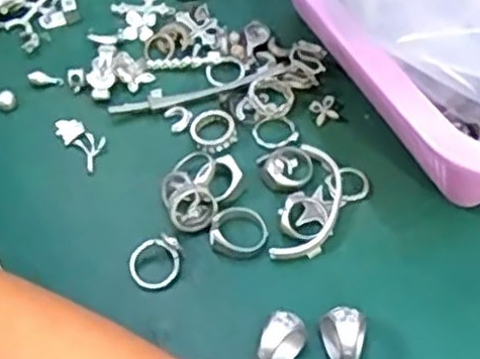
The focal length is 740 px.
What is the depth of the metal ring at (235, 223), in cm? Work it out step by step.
Edges: (208, 233), (269, 233)
Physical size ≈ 2.9 cm
Size in pixels = 269 − 208 = 61 px
Depth = focal length × physical size / size in pixels = 740 × 2.9 / 61 = 35.2 cm
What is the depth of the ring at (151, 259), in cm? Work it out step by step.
Edges: (162, 233), (162, 291)
Physical size ≈ 2.7 cm
Size in pixels = 291 − 233 = 58 px
Depth = focal length × physical size / size in pixels = 740 × 2.7 / 58 = 34.4 cm
